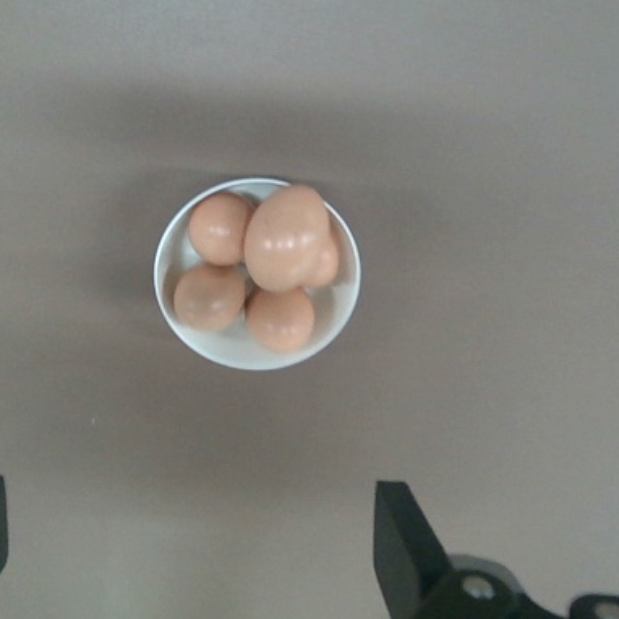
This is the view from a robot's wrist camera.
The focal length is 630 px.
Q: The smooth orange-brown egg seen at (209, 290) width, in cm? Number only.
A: 4.1
